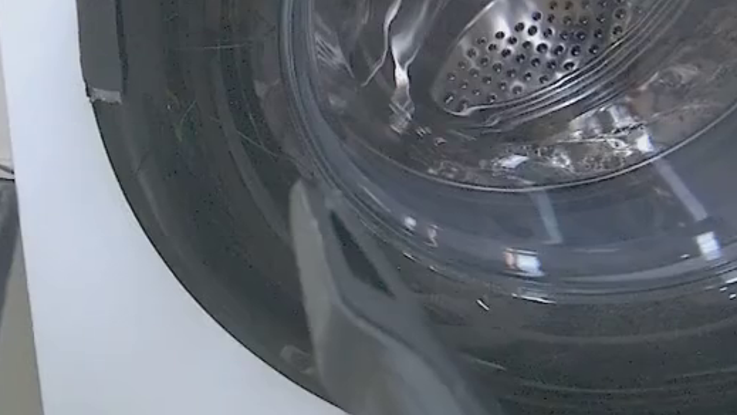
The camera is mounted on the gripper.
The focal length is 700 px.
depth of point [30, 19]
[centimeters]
33.4 centimeters.
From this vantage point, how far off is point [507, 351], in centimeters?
44.5 centimeters.
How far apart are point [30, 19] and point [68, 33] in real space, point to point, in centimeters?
2.2 centimeters.
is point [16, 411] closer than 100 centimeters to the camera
Yes.
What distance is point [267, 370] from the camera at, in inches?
18.5 inches.
